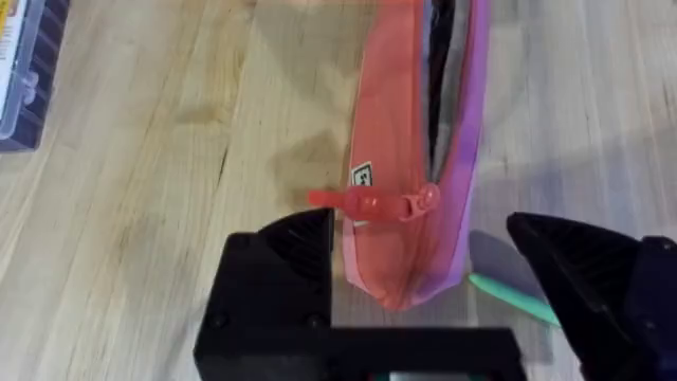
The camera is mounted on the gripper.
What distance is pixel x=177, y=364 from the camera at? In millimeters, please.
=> 246 mm
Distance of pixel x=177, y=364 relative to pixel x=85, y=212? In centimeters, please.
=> 13.2 cm
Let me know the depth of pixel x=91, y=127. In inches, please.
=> 12.1 in
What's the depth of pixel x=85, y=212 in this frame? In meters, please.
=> 0.284 m
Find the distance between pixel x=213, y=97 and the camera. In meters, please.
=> 0.313 m
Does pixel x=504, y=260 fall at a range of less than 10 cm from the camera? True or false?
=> false
